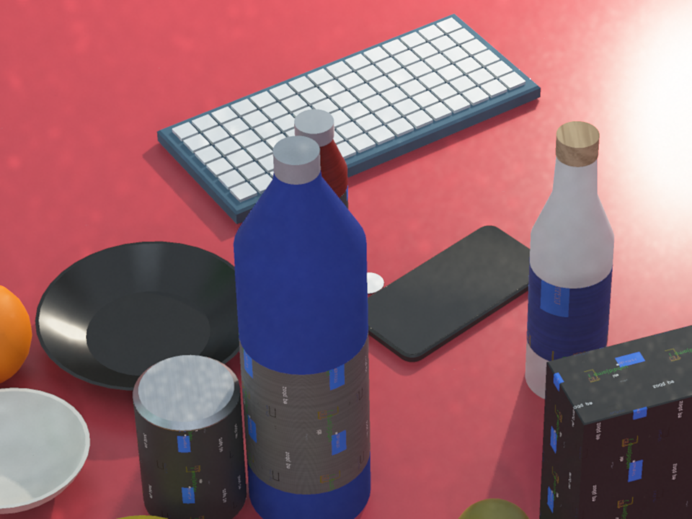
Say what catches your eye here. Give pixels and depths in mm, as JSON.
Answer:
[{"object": "bottle", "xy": [569, 259], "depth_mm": 1794}, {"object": "can", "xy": [190, 439], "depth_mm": 1728}]

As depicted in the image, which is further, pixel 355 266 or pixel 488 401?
pixel 488 401

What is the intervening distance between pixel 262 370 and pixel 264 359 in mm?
11

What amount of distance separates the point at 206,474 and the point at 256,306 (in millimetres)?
153

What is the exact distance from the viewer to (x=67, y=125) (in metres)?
2.149

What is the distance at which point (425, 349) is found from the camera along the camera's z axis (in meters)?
1.921

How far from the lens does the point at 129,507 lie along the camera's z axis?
1814mm

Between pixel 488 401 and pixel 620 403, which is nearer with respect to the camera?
pixel 620 403

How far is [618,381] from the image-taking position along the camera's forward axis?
1.617 metres

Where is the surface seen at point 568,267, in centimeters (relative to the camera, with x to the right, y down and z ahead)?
(15.7, 0.5, 179.7)

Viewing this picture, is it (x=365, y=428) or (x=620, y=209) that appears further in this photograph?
(x=620, y=209)

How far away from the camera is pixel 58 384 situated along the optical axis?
75.23 inches

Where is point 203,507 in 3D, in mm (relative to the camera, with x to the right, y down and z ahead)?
(-99, 173, 1773)

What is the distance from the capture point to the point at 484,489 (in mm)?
1821

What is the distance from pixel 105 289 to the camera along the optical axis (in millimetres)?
1978

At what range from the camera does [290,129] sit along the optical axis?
2.115 metres

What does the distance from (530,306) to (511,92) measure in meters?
0.348

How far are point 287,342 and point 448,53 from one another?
0.579 metres
